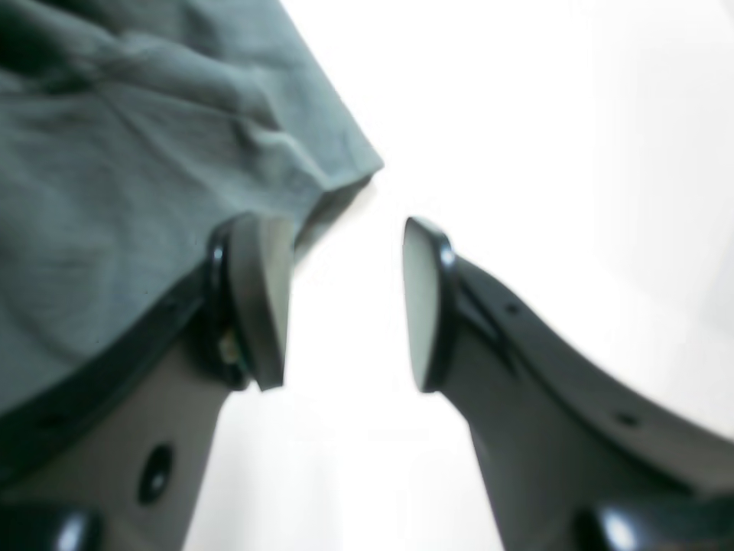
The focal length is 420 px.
Find the distance between the t-shirt located at (46, 192) and the camera. Give it in centimetres. -> 16.0
The spot at pixel (427, 176) farther than the spot at pixel (181, 207) by, in centimetres? -> 6.3
I want to know how far the spot at pixel (476, 526) is from the t-shirt located at (46, 192). Give it in centimetres. -> 27.2
Give the depth of the spot at pixel (54, 86) relative to the camera. Give it in centimetres. -> 16.5
Quick one: depth of the spot at pixel (706, 394), in centimetres? -> 34.3
